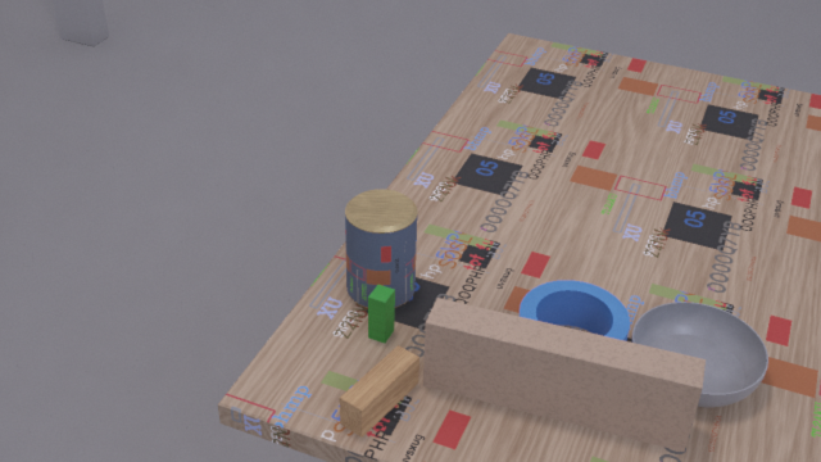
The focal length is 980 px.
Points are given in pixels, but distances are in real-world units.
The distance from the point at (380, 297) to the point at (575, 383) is 8.3in.
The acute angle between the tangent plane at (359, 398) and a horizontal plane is 0°.
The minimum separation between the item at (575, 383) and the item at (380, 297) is 2.1in.
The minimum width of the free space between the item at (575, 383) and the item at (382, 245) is 3.3in.
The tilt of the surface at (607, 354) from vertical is 90°.
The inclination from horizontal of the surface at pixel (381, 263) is 90°.
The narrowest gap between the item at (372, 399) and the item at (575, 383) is 0.2in.
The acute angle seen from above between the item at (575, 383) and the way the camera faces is 73°.
